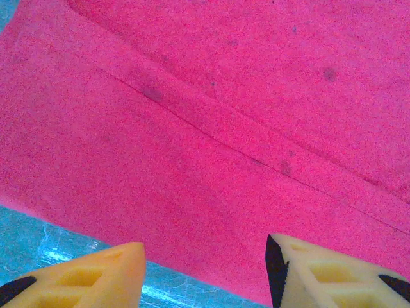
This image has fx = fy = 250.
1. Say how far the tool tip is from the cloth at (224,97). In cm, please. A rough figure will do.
12 cm
